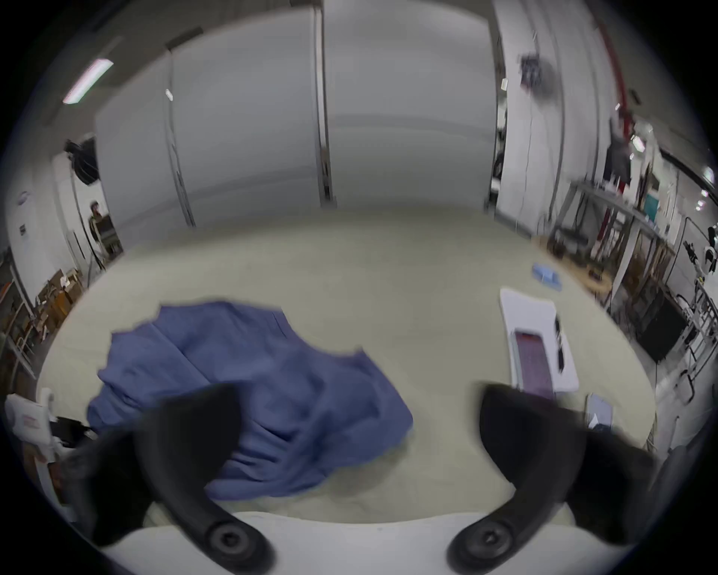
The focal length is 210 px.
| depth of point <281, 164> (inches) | 43.1 |
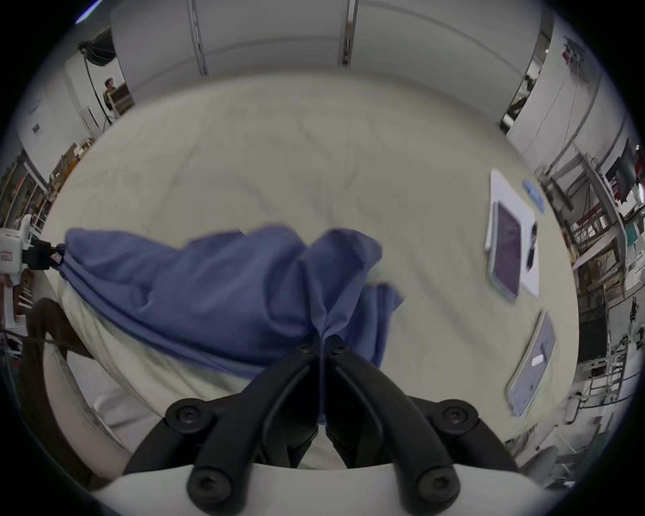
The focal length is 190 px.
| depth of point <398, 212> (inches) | 12.4 |
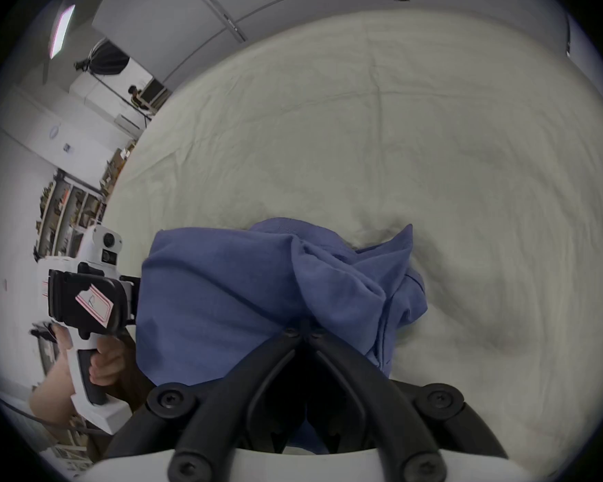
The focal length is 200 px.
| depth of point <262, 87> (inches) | 8.4 |
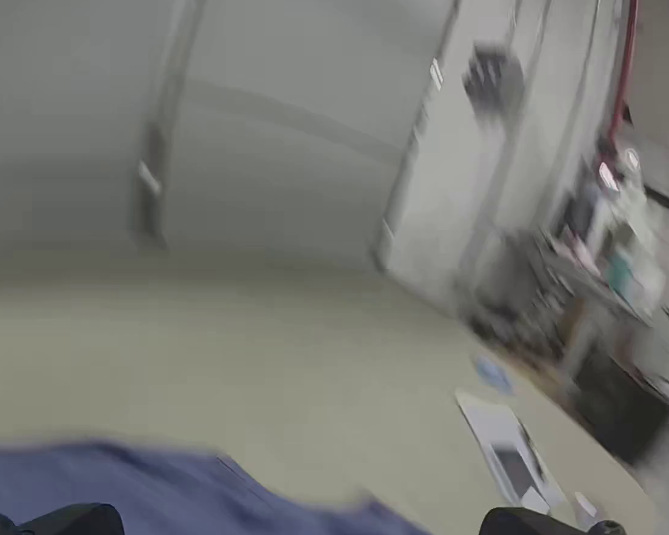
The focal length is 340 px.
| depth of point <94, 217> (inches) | 40.9 |
